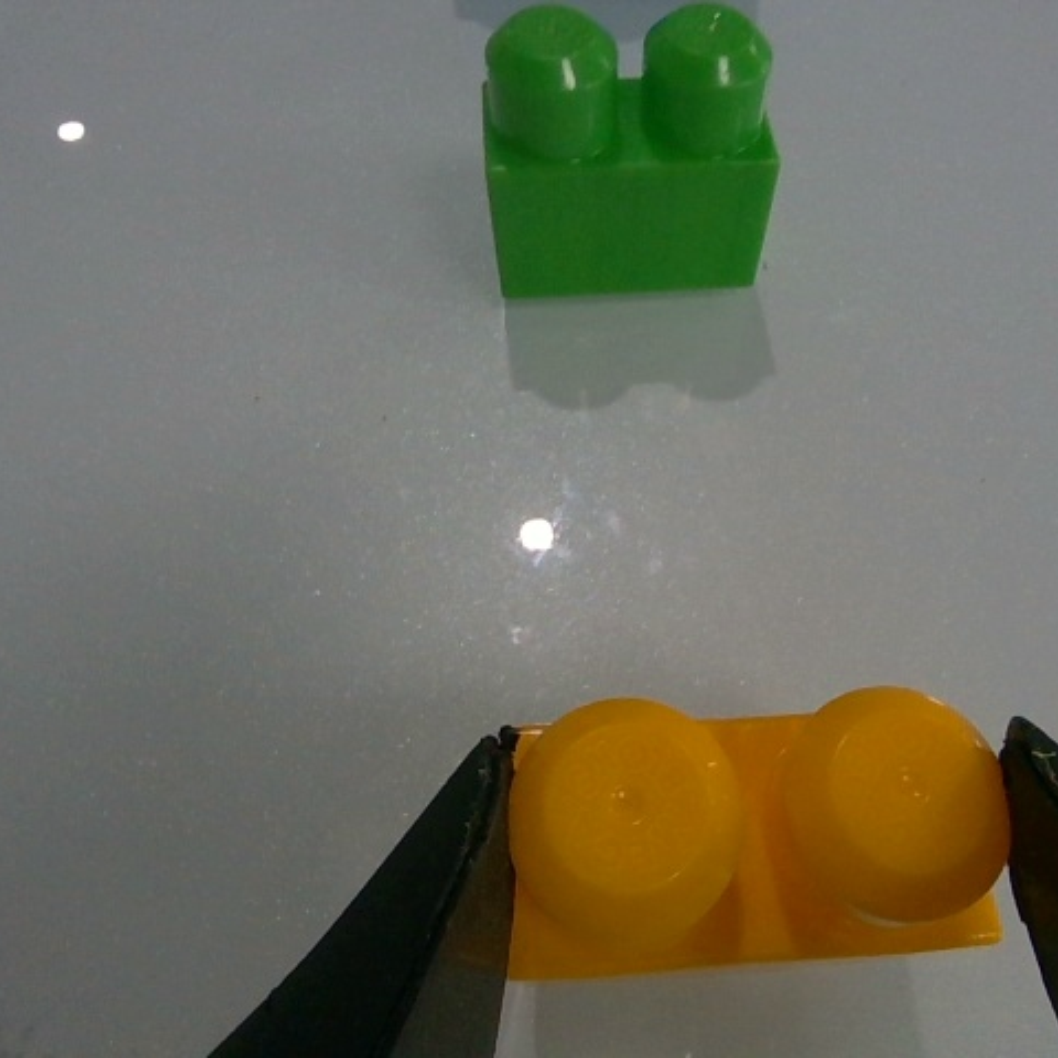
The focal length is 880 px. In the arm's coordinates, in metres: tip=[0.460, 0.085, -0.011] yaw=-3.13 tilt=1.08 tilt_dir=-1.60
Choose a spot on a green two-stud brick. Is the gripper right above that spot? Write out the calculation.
Green two-stud brick: at (635, 164)
Going straight down, the gripper lands at: (728, 727)
Gap right in the image ≈ -0.011 m
Gap up in the image ≈ 0.130 m
Image right, in the arm's axes = (cos(yaw), sin(yaw)) = (cos(-3.13), sin(-3.13)) = (-1.000, -0.012)
Image up, in the arm's axes = (-sin(yaw), cos(yaw)) = (0.012, -1.000)
Move = gap right × image right + gap up × image up = -0.011 × (-1.000, -0.012) + 0.130 × (0.012, -1.000) = (0.013, -0.130) m
Goal = tip + move = (0.460, 0.085) + (0.013, -0.130) = (0.473, -0.045) m
Length of the move = √(0.013² + (-0.130)²) = 0.131 m
Lined up (within 0.02 m)? 0.131 ≥ 0.02, so no
